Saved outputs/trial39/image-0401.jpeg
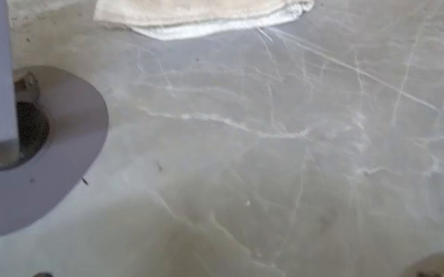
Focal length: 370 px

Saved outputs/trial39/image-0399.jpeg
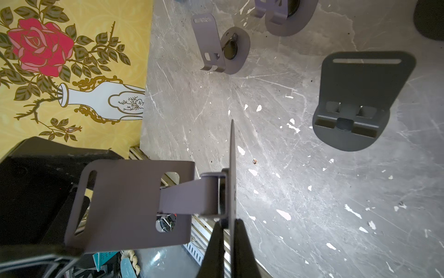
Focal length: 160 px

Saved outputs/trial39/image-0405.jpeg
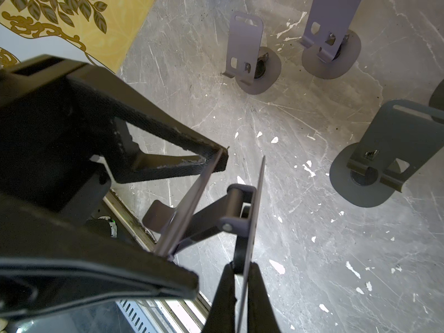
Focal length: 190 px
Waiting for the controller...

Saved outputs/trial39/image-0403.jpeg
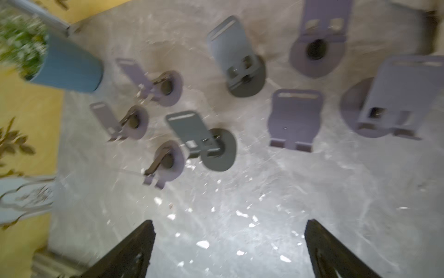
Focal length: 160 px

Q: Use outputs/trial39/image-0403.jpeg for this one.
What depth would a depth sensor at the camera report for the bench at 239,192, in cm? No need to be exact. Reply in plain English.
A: The camera is 30 centimeters from the bench at 239,192.
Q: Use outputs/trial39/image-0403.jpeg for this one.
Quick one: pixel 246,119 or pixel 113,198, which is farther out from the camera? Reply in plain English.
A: Pixel 113,198, it's more distant.
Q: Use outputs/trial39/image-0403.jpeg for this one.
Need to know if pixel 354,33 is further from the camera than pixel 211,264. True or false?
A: false
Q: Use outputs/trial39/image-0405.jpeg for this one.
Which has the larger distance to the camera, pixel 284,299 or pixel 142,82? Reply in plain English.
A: pixel 142,82
